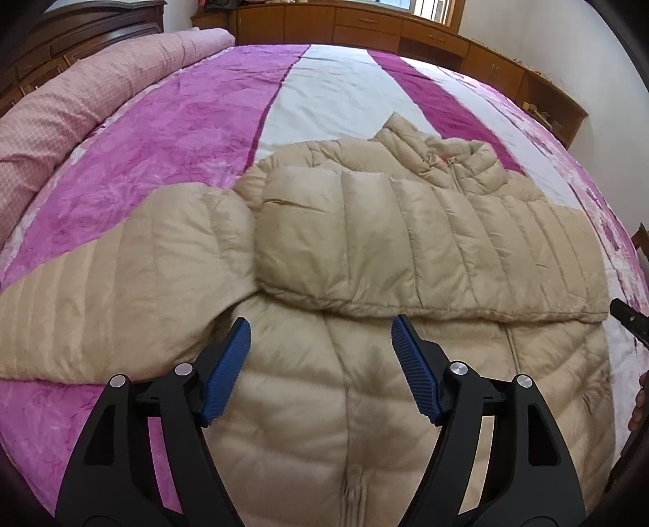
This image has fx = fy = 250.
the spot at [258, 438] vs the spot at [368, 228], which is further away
the spot at [368, 228]
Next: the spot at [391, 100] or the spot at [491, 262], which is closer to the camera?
the spot at [491, 262]
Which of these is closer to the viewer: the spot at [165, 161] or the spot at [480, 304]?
the spot at [480, 304]
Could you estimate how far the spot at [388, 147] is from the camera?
25.1 cm
